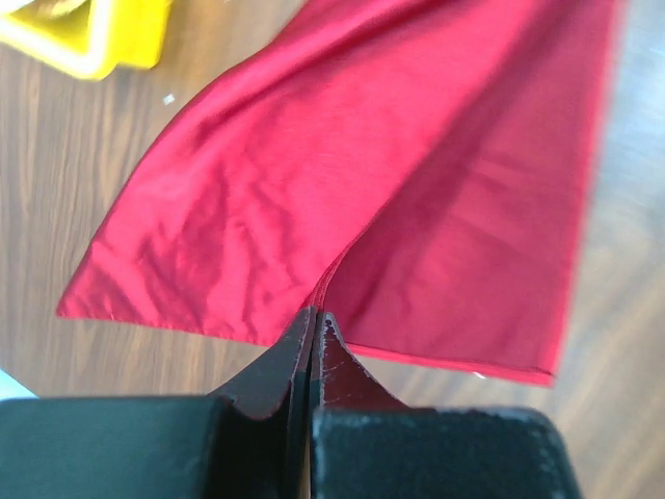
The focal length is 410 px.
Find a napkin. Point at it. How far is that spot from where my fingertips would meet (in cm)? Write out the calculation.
Where the fingertips would meet: at (316, 319), depth ~ 14.8 cm
Napkin: at (311, 176), depth ~ 28.5 cm
Ahead = object depth - fingertip depth = 28.5 - 14.8 = 13.7 cm
Right of the fingertips ~ -1.2 cm
Down from the fingertips ~ -7.8 cm
Total distance = sqrt(ahead**2 + right**2 + down**2) = sqrt(13.7**2 + (-1.2)**2 + (-7.8)**2) = 15.8 cm
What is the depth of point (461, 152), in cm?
24.9
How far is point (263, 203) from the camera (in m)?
0.30
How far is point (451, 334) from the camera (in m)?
0.28
